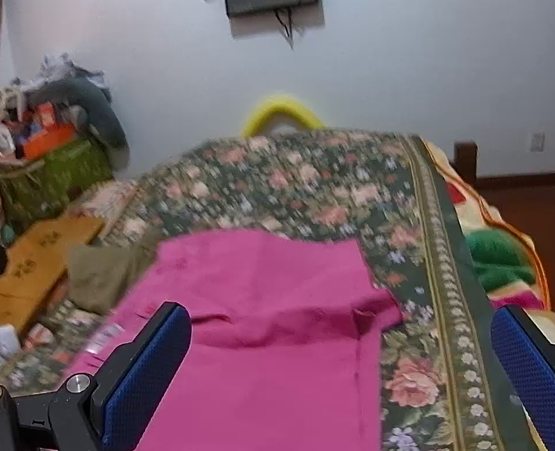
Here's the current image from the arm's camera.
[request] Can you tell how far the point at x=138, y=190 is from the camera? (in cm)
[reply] 91.9 cm
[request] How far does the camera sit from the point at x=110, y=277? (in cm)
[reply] 63.1 cm
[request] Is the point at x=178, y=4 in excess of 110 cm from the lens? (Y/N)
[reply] Y
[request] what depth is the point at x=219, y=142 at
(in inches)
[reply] 38.2 in
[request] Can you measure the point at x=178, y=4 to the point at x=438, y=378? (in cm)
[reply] 173.9 cm
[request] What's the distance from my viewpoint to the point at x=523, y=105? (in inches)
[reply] 53.4 in
